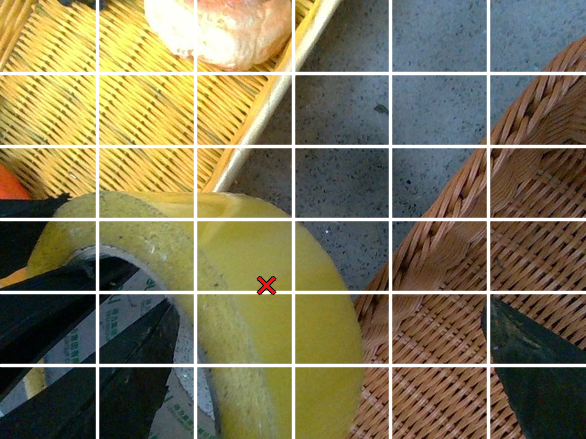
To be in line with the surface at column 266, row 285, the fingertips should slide 1.4 centimetres left.
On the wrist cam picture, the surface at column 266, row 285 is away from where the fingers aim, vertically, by 1.4 centimetres up.
